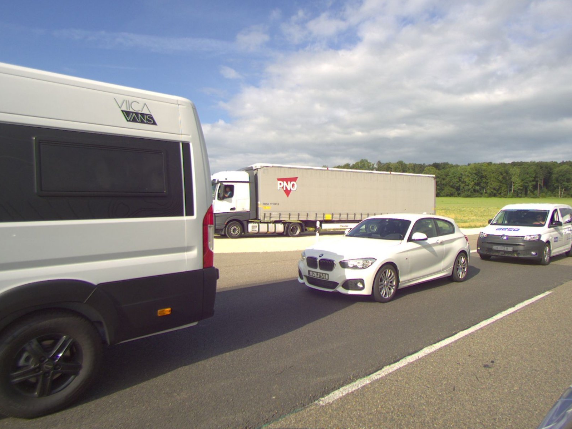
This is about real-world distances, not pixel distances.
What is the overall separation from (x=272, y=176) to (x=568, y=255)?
13878 mm

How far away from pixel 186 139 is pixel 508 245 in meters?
9.98

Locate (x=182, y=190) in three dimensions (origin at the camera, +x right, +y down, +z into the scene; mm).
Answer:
(-929, -213, 3237)

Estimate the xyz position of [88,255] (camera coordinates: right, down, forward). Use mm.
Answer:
(-1510, 303, 2763)

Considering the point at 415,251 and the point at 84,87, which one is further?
the point at 415,251

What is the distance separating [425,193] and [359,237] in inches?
804

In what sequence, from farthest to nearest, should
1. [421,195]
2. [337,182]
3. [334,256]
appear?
1. [421,195]
2. [337,182]
3. [334,256]

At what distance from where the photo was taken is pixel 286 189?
2073 centimetres

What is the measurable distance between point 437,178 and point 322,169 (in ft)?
31.5

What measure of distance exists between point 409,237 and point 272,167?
14.6 meters

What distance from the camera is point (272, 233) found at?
22647 millimetres

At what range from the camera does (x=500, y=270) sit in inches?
343

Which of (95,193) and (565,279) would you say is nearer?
(95,193)

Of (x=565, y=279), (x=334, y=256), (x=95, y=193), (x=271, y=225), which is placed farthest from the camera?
(x=271, y=225)

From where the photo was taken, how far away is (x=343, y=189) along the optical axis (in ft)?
73.1

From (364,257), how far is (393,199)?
761 inches

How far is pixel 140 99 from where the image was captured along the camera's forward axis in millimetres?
3105

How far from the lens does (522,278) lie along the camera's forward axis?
757 cm

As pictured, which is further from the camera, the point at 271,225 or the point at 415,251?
the point at 271,225

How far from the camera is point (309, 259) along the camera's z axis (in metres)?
6.24

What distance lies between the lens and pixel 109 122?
9.59ft

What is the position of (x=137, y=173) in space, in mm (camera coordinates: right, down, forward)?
(-1280, -337, 3096)

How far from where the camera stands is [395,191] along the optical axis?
24.0m
